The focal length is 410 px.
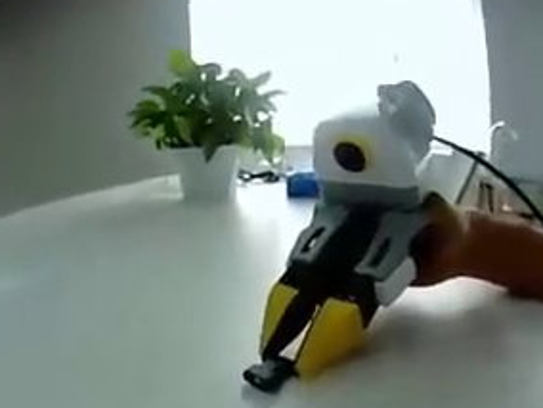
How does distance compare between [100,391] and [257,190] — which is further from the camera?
[257,190]

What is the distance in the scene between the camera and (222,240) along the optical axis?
537mm

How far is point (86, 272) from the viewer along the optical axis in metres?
0.403

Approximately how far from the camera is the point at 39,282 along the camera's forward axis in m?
0.376

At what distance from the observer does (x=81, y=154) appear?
2.382m

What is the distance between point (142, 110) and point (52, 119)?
6.012 ft

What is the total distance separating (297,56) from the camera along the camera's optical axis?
223.3 cm

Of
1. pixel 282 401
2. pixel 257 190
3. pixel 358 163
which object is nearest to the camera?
pixel 282 401

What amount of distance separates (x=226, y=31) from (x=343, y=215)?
2.293m

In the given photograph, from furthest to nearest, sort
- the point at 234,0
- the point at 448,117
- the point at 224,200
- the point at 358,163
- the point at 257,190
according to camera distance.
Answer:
the point at 234,0 > the point at 448,117 > the point at 257,190 > the point at 224,200 > the point at 358,163

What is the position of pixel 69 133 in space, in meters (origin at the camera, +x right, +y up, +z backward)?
(-1.262, 0.513, -2.375)

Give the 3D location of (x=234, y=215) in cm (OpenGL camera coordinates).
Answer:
(-6.4, -2.0, -70.4)

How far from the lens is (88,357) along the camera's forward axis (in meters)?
0.230

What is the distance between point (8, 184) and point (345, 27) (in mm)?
2427

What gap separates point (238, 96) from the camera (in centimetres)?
91.3

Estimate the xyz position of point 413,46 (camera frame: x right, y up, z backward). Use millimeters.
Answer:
(802, 904, -2061)

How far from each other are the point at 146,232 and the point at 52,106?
2.273m

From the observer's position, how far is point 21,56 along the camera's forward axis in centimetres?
233.3

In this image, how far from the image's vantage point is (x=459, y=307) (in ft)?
1.037

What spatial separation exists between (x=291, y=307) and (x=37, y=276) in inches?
12.32

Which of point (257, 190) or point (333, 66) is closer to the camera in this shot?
point (257, 190)

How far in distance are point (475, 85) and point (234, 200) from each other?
69.53 inches

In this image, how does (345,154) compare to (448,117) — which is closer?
(345,154)
